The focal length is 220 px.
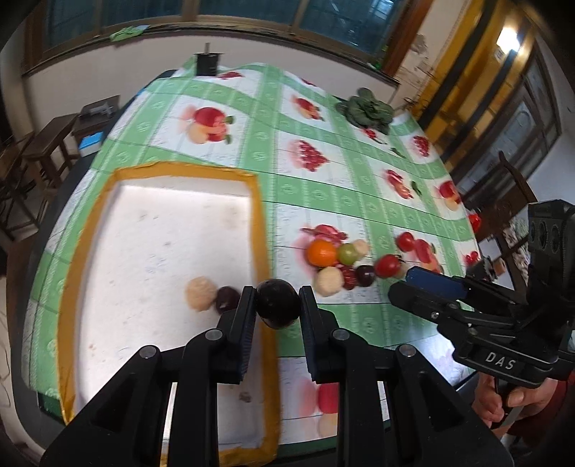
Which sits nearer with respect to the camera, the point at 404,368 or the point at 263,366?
the point at 404,368

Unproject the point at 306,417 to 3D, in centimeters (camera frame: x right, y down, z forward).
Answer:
(2.9, 17.8, 16.1)

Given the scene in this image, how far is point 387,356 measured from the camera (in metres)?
0.066

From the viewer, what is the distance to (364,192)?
1.189 ft

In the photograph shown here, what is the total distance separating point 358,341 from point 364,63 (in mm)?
1544

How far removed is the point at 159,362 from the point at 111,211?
231 millimetres

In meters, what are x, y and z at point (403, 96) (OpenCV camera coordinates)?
(0.912, -0.993, 1.161)

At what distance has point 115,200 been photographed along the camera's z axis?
0.725 feet

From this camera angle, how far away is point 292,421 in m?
0.156

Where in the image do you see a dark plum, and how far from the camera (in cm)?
(277, 300), 10.7 cm

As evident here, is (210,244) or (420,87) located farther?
(420,87)

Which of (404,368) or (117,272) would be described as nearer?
(404,368)

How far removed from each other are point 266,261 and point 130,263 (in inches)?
5.65

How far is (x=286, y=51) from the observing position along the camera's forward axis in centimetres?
93.3

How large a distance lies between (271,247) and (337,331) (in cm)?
18.3

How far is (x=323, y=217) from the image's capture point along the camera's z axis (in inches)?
11.99

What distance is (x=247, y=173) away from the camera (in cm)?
24.9

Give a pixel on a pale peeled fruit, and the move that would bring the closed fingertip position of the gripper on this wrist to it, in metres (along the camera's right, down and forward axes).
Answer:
[199, 292], offset (-0.071, 0.018, 0.062)

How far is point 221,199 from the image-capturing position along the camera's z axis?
0.891 ft
